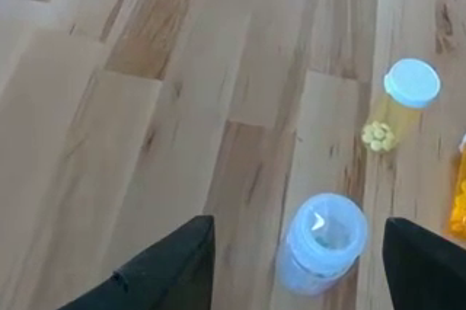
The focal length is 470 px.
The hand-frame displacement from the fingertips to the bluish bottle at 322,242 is 14 millimeters right, 49 millimeters down and 83 millimeters forward.
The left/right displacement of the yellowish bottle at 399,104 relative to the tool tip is 59 millimeters right.
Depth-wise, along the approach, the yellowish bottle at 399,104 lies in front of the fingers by 142 millimeters.
